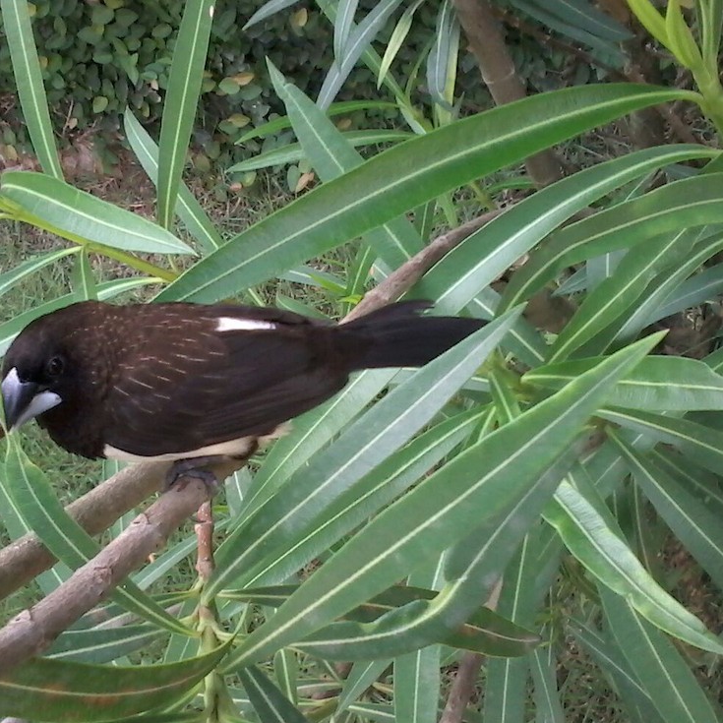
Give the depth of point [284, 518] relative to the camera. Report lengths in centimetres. 28.5 cm
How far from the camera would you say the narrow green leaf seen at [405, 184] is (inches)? 11.4 in
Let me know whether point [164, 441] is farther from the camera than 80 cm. No
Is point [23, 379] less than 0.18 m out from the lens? No
